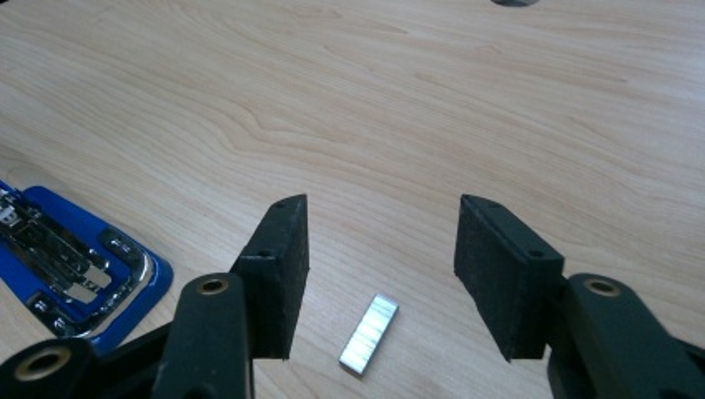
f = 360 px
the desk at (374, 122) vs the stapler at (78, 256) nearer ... The stapler.
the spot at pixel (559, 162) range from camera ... 22.1 cm.
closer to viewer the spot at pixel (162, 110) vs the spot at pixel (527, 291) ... The spot at pixel (527, 291).
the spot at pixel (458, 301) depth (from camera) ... 17.7 cm.
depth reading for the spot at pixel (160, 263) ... 19.7 cm.
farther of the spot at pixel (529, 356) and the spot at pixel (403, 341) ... The spot at pixel (403, 341).
